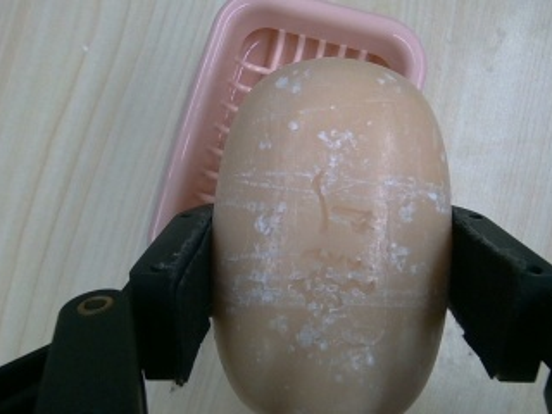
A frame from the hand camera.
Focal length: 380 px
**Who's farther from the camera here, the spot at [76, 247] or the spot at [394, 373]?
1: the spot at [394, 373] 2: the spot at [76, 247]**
2

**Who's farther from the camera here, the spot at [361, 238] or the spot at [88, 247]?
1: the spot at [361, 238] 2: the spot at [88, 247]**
2

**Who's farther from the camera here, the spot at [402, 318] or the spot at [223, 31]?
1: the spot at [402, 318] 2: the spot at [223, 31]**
2

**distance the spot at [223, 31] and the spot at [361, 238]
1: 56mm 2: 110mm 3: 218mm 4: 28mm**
2

